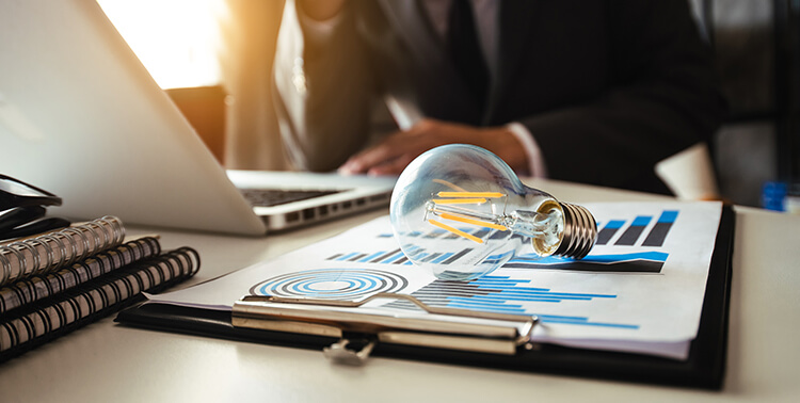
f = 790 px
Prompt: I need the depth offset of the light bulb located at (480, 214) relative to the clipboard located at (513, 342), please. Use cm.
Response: Around 9.8 centimetres.

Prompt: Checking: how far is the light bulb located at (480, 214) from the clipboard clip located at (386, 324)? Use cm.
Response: Around 9.7 centimetres.

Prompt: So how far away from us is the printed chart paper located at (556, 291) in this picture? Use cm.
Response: Around 31.1 centimetres.

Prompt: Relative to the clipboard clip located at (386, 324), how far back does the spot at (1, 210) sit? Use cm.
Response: Around 7.1 centimetres.

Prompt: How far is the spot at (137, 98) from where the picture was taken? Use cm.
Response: Around 41.3 centimetres.

